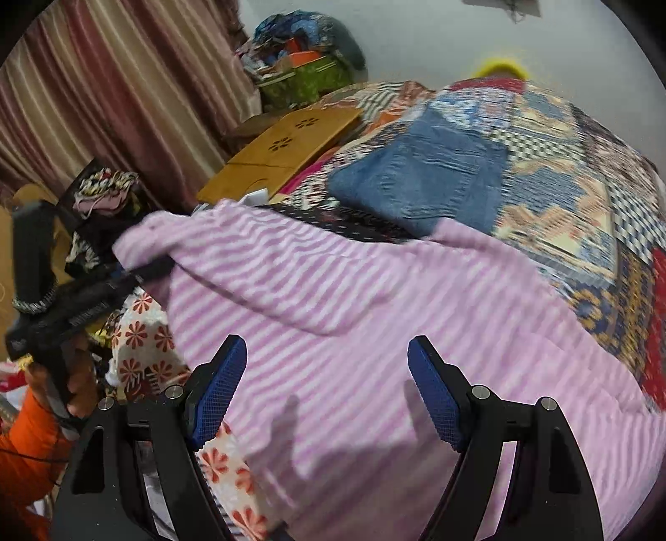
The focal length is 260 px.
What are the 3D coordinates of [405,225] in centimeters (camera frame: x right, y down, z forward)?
(8.3, -5.1, 28.4)

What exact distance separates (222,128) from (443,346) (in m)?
1.757

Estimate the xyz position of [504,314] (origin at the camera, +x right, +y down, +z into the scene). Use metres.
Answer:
(0.134, 0.033, 0.166)

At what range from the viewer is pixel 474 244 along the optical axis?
0.704ft

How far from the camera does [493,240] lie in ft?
0.688

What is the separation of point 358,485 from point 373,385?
0.072 m

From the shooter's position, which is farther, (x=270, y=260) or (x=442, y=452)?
(x=270, y=260)

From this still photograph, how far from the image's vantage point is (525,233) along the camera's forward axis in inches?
9.16

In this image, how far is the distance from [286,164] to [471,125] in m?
0.459

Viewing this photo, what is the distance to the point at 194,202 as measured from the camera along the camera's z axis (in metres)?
1.440

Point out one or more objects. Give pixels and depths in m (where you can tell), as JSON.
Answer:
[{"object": "striped curtain", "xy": [103, 103]}, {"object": "patchwork-covered bed", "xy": [584, 199]}, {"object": "wooden lap table", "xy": [283, 153], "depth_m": 0.666}]

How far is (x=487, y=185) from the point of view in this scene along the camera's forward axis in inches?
10.60

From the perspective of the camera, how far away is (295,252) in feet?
0.812

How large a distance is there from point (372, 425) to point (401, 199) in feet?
0.799

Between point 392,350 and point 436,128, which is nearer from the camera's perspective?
point 392,350

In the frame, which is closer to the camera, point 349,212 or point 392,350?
point 392,350

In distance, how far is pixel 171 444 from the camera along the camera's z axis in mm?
47

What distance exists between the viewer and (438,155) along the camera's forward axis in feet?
1.020
